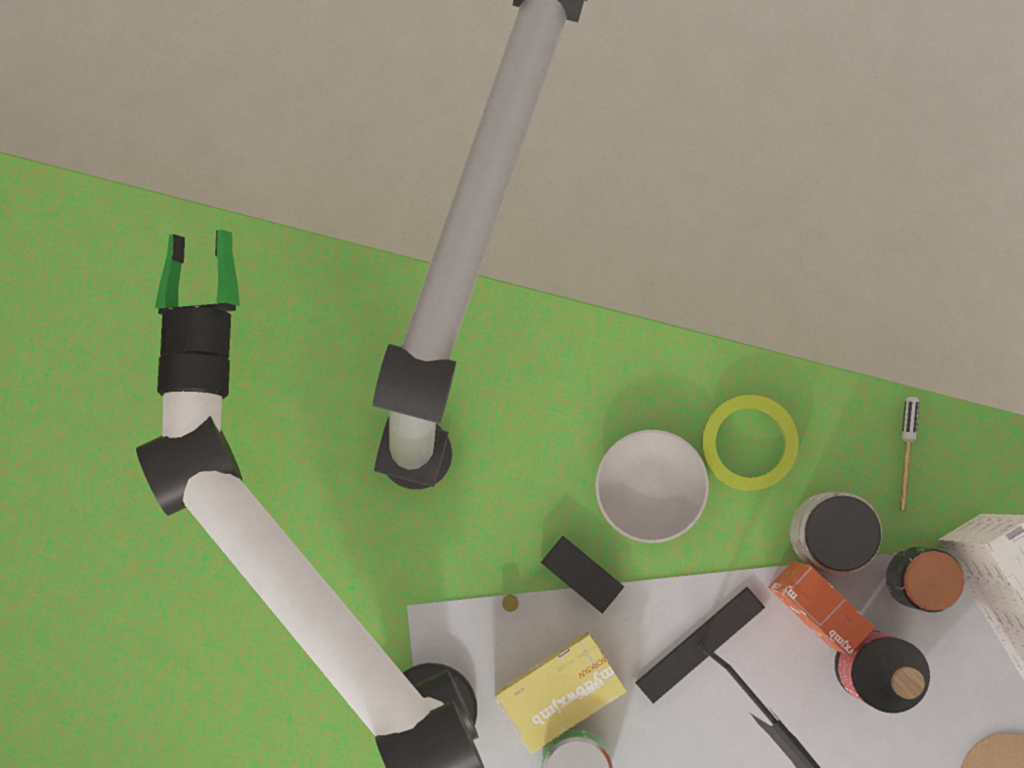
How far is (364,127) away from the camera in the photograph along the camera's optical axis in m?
3.623

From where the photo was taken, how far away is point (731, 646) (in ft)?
9.721

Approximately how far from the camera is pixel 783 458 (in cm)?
295.0

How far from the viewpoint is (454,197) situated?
99.98 inches

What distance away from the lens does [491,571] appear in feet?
9.742

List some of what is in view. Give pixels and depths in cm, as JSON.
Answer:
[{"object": "block", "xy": [582, 574], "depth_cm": 293.9}]

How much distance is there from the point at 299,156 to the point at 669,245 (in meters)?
0.504

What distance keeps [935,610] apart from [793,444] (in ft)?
0.817

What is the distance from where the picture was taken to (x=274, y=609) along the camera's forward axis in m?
2.695

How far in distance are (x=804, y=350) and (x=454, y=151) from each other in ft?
1.746

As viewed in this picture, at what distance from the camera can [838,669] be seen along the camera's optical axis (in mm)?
2924

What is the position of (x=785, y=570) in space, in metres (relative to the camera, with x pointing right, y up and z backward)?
(0.295, -0.201, -2.949)

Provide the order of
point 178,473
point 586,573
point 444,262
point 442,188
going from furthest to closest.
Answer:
point 442,188
point 586,573
point 178,473
point 444,262

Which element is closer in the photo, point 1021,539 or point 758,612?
point 1021,539

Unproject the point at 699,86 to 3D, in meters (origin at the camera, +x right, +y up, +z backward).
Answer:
(0.248, 0.394, -3.625)

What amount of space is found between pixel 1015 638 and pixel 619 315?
54.7cm

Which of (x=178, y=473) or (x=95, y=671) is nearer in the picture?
(x=178, y=473)

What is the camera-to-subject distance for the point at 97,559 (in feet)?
9.746
